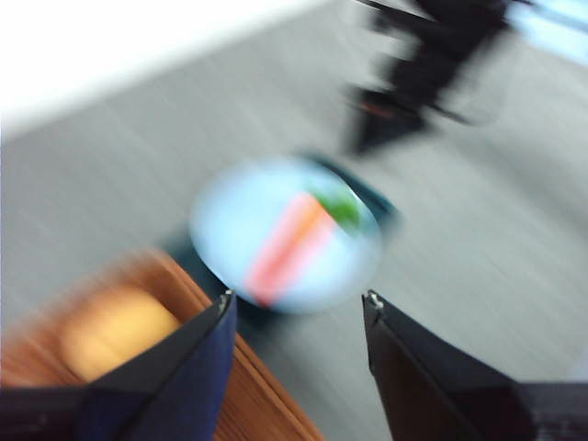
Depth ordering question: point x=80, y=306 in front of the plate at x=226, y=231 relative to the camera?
Yes.

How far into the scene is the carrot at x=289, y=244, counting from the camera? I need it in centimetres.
49.6 centimetres.

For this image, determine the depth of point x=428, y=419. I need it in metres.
0.085 metres.

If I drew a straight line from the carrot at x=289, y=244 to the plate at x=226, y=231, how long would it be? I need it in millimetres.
81 millimetres.

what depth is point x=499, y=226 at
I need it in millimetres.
524 millimetres.

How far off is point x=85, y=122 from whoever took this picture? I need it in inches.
25.8 inches.

